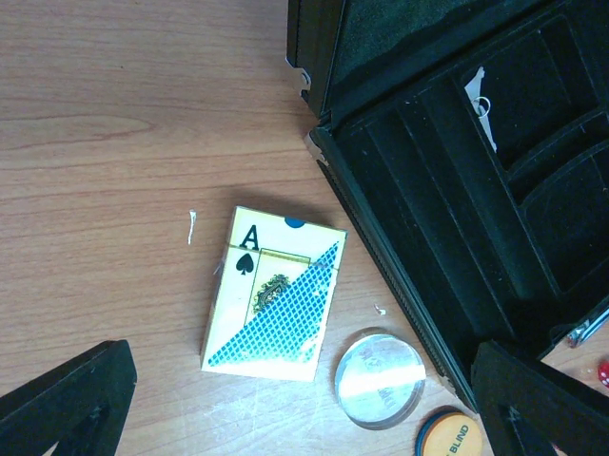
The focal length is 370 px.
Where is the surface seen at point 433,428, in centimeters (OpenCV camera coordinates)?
(9.1, 13.6, 25.2)

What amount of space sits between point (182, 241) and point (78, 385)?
141 mm

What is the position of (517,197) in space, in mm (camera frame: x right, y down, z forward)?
(148, -23, 252)

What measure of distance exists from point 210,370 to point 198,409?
0.038 metres

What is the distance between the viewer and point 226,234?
0.707ft

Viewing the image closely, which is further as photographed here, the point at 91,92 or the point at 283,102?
the point at 283,102

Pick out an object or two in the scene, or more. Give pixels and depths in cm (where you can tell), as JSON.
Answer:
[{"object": "small white tag", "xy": [481, 105], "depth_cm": 25.0}, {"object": "clear disc", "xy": [381, 379]}, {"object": "orange disc", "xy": [447, 438], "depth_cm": 25.6}, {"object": "blue-white card box", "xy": [271, 299], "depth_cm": 20.3}]

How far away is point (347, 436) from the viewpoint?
0.242 meters

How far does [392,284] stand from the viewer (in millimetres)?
233

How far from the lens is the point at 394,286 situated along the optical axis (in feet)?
0.758

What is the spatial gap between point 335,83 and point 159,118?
0.319 feet

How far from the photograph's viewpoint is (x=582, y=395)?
64 millimetres

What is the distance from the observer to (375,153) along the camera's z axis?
22.0cm

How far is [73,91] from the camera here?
0.191 meters

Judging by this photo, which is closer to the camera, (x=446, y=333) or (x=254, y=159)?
(x=254, y=159)

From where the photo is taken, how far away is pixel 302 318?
0.685 feet

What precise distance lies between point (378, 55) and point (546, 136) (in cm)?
15.8

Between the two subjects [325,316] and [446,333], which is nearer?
[325,316]
